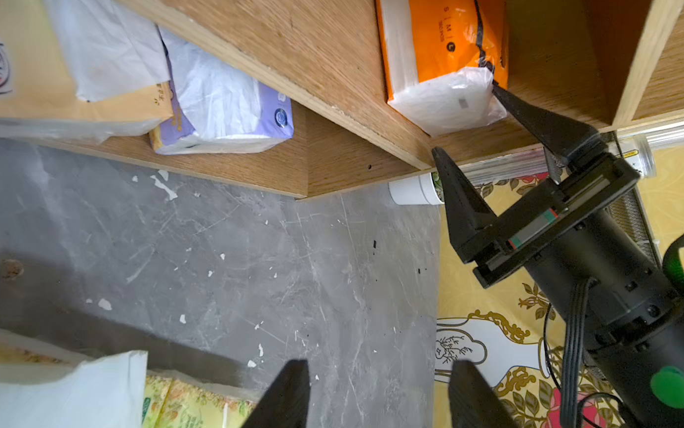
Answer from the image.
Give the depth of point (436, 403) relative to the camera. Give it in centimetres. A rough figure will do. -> 67 centimetres
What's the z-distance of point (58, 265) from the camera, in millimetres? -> 222 millimetres
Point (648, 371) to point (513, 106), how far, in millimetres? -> 153 millimetres
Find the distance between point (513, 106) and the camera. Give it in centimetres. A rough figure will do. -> 20 centimetres
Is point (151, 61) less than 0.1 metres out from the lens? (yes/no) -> no
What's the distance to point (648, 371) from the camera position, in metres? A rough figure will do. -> 0.16 metres
